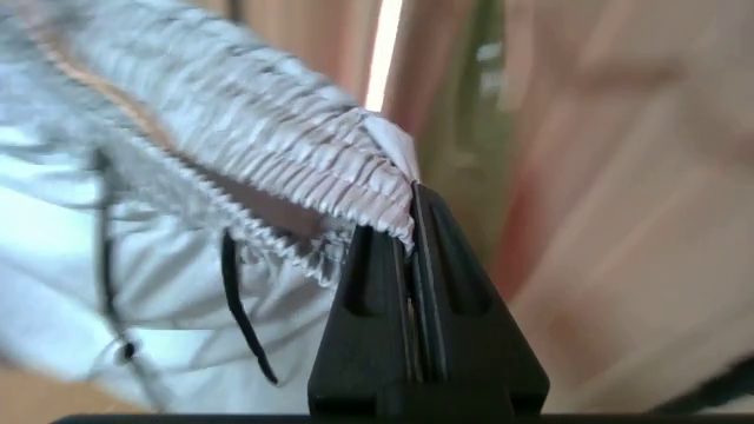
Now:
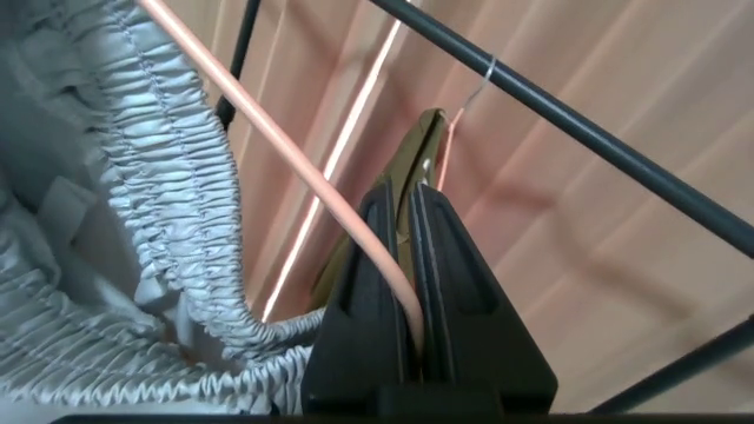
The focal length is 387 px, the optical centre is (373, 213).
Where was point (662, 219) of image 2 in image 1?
out of view
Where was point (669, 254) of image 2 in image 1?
out of view
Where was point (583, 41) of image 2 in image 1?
out of view
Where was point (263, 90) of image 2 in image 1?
[276, 29]
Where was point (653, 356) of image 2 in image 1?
out of view
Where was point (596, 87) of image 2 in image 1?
out of view
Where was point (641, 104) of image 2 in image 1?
out of view
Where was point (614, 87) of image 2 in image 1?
out of view
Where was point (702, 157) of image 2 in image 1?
out of view
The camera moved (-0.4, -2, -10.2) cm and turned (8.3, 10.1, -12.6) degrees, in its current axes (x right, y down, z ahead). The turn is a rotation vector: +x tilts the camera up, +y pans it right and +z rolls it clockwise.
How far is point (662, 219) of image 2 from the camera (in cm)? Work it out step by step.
Match in image 1: out of view, so can't triangulate
Depth ≈ 54.2 cm
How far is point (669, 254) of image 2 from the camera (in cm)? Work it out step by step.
Match in image 1: out of view, so can't triangulate
Depth ≈ 55.3 cm
